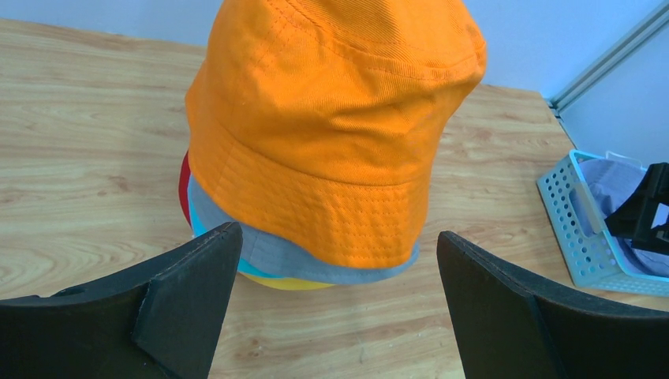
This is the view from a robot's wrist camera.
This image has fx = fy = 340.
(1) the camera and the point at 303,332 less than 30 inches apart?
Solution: Yes.
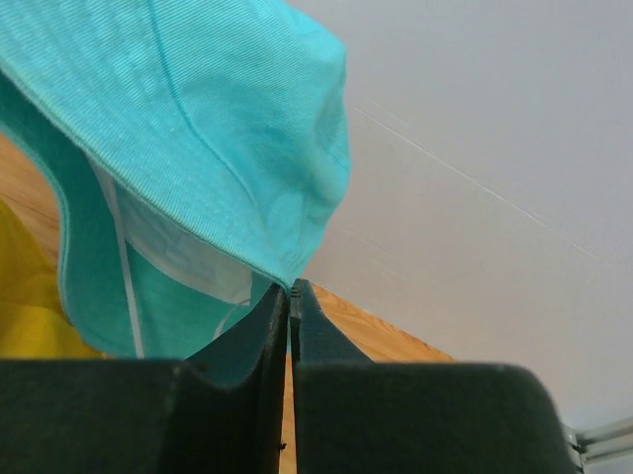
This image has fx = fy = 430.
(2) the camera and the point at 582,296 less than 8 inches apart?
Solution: No.
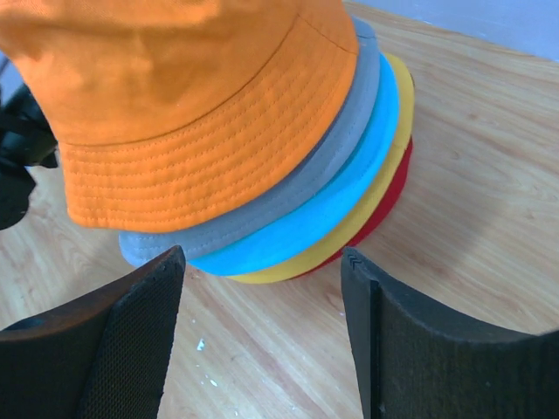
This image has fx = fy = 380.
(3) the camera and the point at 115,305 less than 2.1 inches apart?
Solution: No.
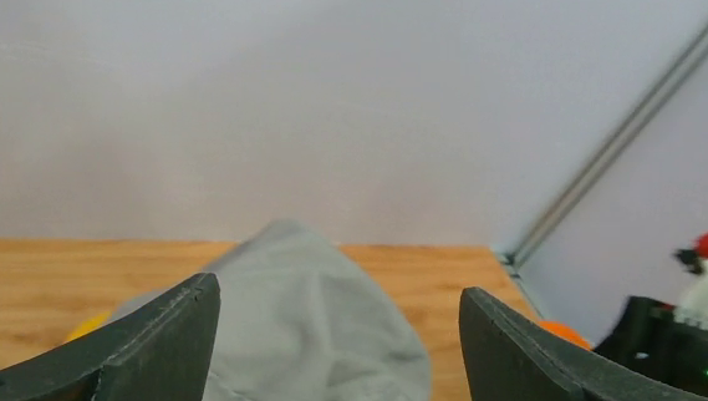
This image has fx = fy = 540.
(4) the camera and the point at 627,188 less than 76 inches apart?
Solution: Yes.
